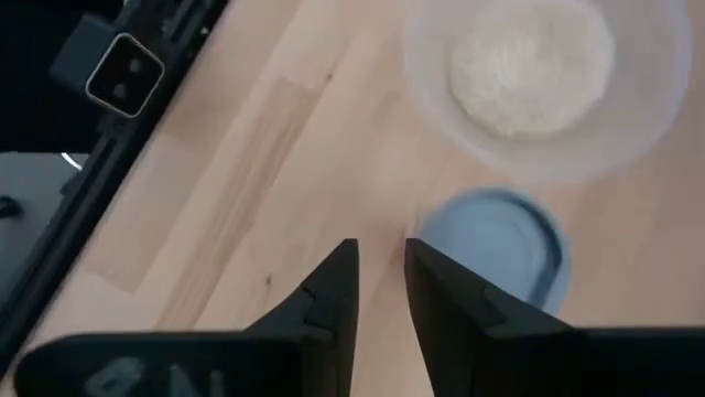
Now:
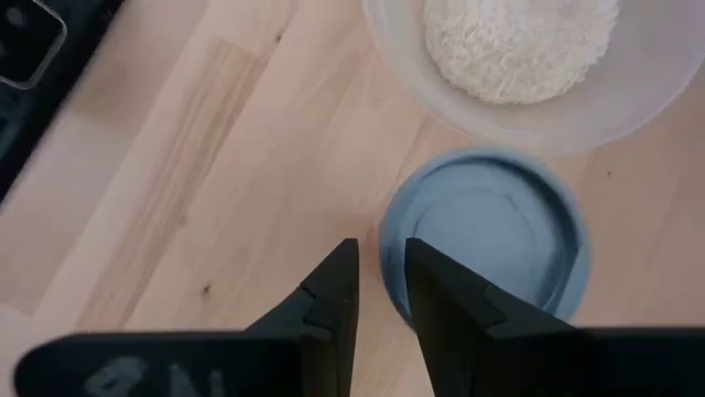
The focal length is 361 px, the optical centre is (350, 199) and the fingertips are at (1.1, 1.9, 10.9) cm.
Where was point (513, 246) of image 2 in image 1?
[514, 258]
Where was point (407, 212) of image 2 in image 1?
[436, 233]
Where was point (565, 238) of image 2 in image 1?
[553, 258]
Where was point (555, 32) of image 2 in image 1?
[559, 79]
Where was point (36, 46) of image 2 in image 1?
[146, 86]
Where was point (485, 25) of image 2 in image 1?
[501, 72]
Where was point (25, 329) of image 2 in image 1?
[127, 305]
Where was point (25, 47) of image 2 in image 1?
[138, 87]
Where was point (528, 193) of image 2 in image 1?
[529, 222]
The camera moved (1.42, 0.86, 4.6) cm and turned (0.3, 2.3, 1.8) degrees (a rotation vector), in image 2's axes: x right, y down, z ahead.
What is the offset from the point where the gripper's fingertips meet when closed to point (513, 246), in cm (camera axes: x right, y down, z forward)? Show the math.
Match in image 1: (514, 258)
Lens distortion: small
Corrected for the turn = (514, 258) rotated by (-0.3, -2.3, -1.8) degrees = (499, 254)
Parallax in x = 499 - 513 = -14 px
Pixels from centre = 499 - 350 = 149 px
Depth = (focal length * move right - pixels from centre * move ahead) / parallax = (361 * 1.42 - 149 * 4.6) / (-14) = (512.62 - 685.4) / (-14) = -172.78 / (-14) = 12.3 cm
Right of the camera = (x - centre x) * depth / focal length = (513 - 350) * 12.3 / 361 = 5.6 cm
Down from the camera = (y - centre y) * depth / focal length = (246 - 199) * 12.3 / 361 = 1.6 cm
From the fingertips = (right, down, depth) - fingertips = (5.6, 1.6, 12.3) - (1.1, 1.9, 10.9) = (4.5, -0.3, 1.4) cm
Is that point where the fingertips would close? maybe
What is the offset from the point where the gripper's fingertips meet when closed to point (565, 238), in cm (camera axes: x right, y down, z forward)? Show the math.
Match in image 1: (553, 258)
Lens distortion: small
Corrected for the turn = (553, 258) rotated by (-0.3, -2.3, -1.8) degrees = (536, 253)
Parallax in x = 536 - 565 = -29 px
Pixels from centre = 536 - 350 = 186 px
Depth = (focal length * move right - pixels from centre * move ahead) / parallax = (361 * 1.42 - 186 * 4.6) / (-29) = (512.62 - 855.6) / (-29) = -342.98 / (-29) = 11.8 cm
Right of the camera = (x - centre x) * depth / focal length = (565 - 350) * 11.8 / 361 = 7.0 cm
Down from the camera = (y - centre y) * depth / focal length = (238 - 199) * 11.8 / 361 = 1.3 cm
From the fingertips = (right, down, depth) - fingertips = (7.0, 1.3, 11.8) - (1.1, 1.9, 10.9) = (5.9, -0.6, 0.9) cm
Is that point where the fingertips would close? no
